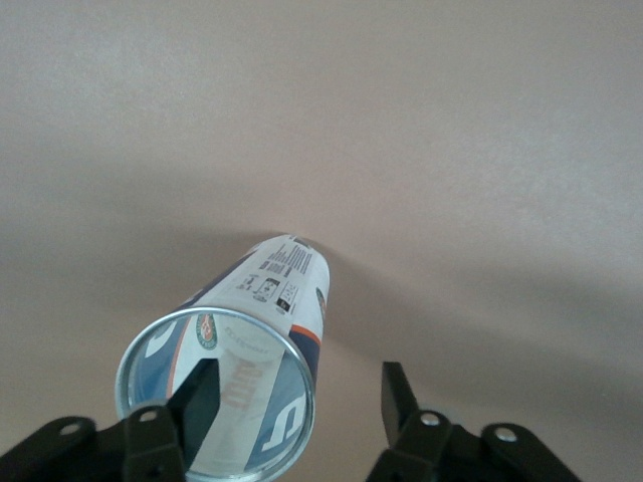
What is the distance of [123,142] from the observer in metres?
0.33

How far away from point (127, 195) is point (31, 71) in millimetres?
128

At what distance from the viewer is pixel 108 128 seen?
0.33 m

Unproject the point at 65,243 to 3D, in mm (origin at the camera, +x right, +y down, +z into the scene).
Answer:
(-235, -2, 351)

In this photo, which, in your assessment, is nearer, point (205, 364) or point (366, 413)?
point (205, 364)

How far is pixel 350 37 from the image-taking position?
1.026 feet

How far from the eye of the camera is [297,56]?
0.32 meters

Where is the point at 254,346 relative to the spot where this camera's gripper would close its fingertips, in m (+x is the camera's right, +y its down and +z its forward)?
(-0.028, -0.007, 0.049)

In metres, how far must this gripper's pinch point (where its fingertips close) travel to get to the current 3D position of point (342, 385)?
0.21

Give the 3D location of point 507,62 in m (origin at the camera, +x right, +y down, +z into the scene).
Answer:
(0.148, -0.147, 0.311)

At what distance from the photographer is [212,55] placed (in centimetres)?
31.9

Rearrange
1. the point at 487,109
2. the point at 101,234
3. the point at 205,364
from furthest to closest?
the point at 101,234
the point at 487,109
the point at 205,364

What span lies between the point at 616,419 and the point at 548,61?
325mm

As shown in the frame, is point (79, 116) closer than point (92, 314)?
Yes

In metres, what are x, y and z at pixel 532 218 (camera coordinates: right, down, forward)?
(0.178, -0.023, 0.331)

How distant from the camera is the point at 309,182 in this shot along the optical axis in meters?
0.33

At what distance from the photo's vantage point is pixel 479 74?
0.31m

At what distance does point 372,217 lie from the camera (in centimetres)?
33.6

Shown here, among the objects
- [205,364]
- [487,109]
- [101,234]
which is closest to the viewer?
[205,364]

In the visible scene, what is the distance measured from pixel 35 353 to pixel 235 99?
307 millimetres

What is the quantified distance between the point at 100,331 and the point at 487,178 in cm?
37.6

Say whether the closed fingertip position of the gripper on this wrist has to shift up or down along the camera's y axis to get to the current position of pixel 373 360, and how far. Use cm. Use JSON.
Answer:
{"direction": "down", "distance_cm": 4.4}

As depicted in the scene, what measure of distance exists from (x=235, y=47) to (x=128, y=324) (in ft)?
0.87

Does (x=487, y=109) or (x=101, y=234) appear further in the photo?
(x=101, y=234)

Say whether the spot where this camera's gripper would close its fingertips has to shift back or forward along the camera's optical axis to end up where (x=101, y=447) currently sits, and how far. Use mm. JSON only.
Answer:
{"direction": "back", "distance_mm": 58}

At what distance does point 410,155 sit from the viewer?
326 millimetres

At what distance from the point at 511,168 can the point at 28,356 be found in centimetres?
47.6
